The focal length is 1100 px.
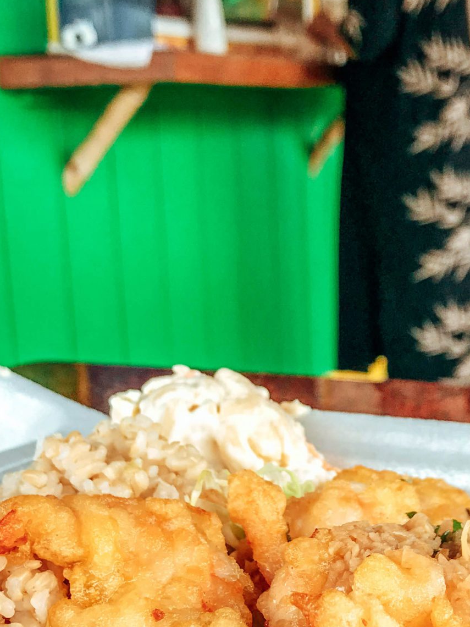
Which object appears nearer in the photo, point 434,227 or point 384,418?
point 384,418

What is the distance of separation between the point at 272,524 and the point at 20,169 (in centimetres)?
184

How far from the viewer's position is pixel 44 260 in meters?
2.56

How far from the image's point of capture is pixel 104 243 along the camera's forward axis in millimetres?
2781

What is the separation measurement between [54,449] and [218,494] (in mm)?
145

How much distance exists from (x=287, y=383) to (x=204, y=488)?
0.71 m

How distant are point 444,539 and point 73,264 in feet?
6.58

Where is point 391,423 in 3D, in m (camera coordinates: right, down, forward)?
(0.16, 0.11, 1.10)

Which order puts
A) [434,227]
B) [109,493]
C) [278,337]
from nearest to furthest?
1. [109,493]
2. [434,227]
3. [278,337]

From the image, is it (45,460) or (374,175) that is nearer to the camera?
(45,460)

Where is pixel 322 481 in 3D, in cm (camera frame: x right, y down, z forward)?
(8, 16, 103)

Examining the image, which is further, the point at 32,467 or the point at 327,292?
the point at 327,292

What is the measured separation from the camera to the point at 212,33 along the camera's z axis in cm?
287

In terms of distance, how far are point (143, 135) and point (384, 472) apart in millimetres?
2146

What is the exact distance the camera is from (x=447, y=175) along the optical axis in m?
3.01

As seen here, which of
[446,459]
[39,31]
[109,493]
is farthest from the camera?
[39,31]

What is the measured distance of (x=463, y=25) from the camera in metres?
2.98

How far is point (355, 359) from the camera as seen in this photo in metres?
3.29

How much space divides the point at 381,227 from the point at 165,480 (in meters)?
2.25

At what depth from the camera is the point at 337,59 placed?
343 centimetres

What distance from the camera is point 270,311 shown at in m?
3.56

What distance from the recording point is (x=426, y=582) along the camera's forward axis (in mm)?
622

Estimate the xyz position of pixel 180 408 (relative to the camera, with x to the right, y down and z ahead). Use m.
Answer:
(-0.05, 0.09, 1.08)
